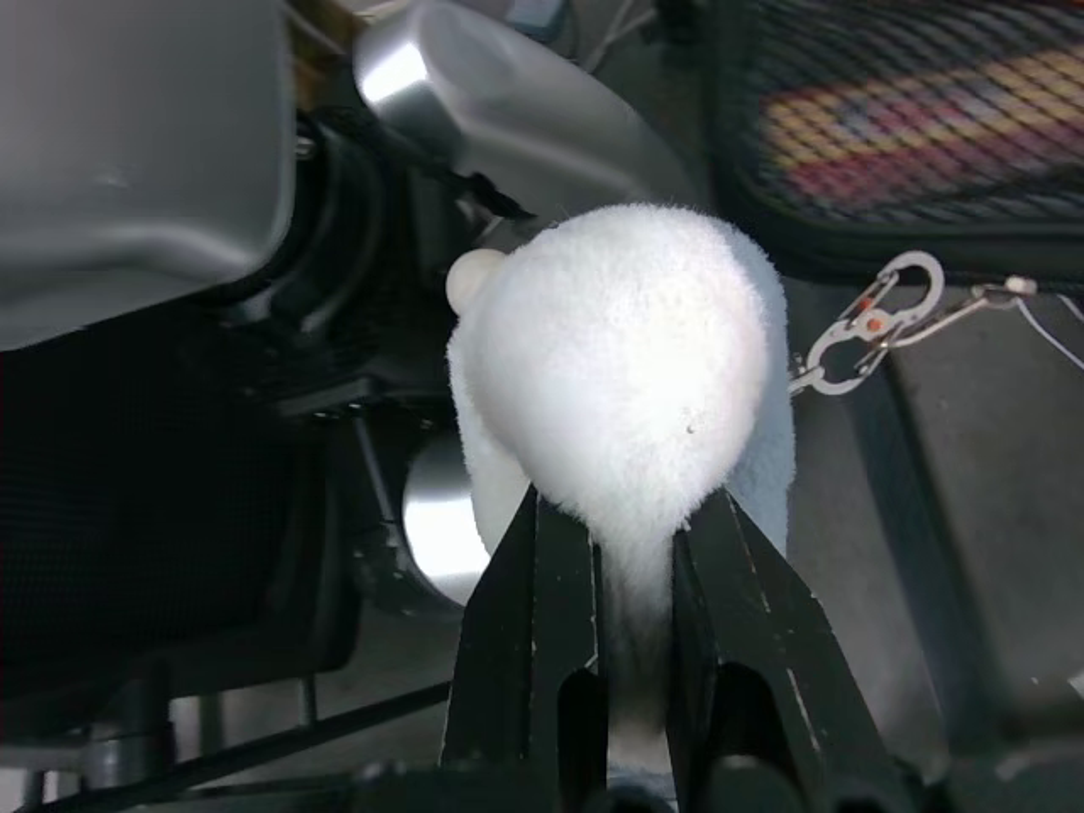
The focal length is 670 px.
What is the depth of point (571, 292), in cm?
7.6
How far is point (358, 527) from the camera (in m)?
0.266
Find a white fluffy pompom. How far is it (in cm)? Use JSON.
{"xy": [619, 363], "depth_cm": 7.3}
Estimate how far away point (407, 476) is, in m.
0.253
